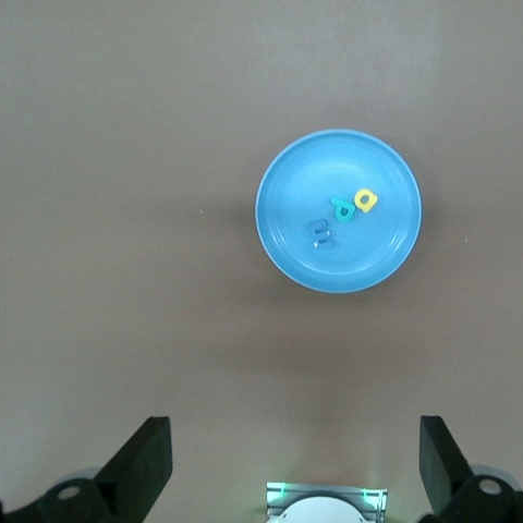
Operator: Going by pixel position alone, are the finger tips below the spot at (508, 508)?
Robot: no
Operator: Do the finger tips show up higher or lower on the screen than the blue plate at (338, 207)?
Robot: lower
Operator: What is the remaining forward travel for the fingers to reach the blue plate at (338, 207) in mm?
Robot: approx. 356 mm
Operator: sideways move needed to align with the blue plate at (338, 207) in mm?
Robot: right 27 mm
